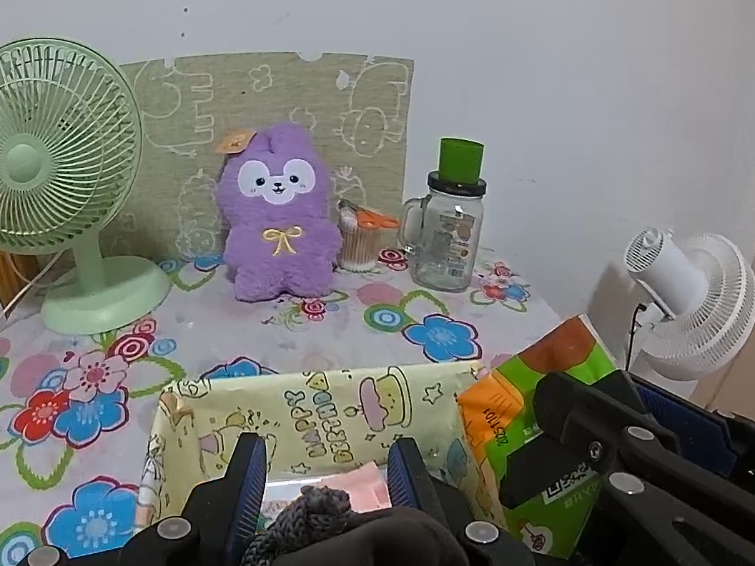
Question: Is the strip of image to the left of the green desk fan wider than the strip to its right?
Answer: no

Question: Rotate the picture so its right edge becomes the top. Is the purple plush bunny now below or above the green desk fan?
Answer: above

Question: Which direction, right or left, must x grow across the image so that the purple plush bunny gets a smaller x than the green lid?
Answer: right

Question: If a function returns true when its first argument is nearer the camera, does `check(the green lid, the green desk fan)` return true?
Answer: no

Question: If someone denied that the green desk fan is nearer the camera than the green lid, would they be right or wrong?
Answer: wrong

